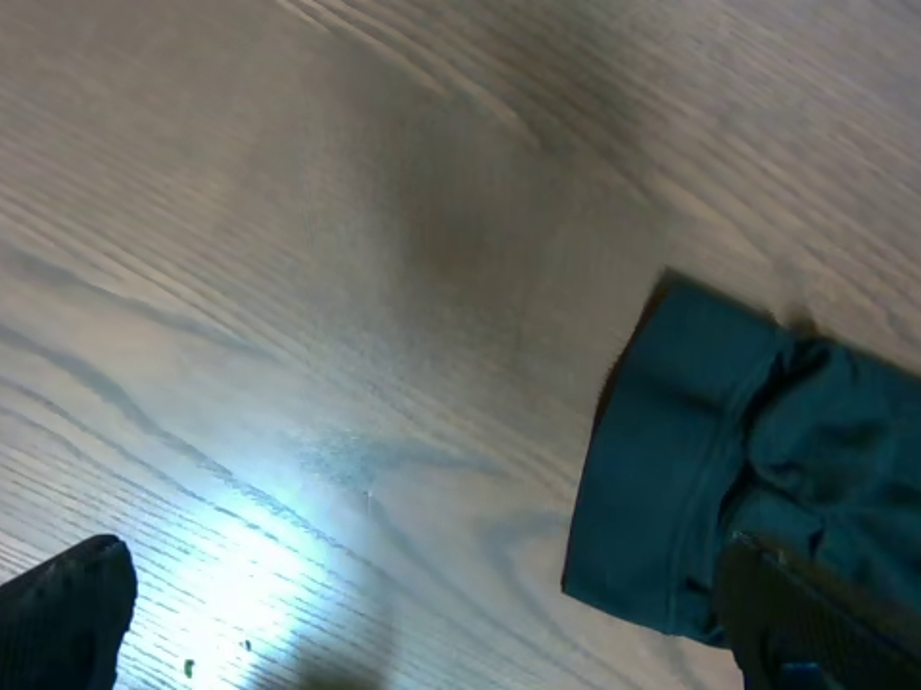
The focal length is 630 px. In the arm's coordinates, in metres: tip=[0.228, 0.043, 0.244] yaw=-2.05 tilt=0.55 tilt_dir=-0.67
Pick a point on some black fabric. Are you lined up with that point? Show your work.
Black fabric: at (774, 437)
Where the gripper would land: (373, 441)
Gap right in the image ~ 0.237 m
Gap up in the image ~ 0.002 m
Image right, in the arm's axes = (cos(yaw), sin(yaw)) = (cos(-2.05), sin(-2.05)) = (-0.461, -0.887)
Image up, in the arm's axes = (-sin(yaw), cos(yaw)) = (0.887, -0.461)
Move = gap right * image right + gap up * image up = 0.237 * (-0.461, -0.887) + 0.002 * (0.887, -0.461) = (-0.107, -0.211) m
Goal = tip + move = (0.228, 0.043) + (-0.107, -0.211) = (0.121, -0.168) m
Distance to move = sqrt((-0.107)**2 + (-0.211)**2) = 0.237 m
Lined up (within 0.02 m)? 0.237 >= 0.02, so no
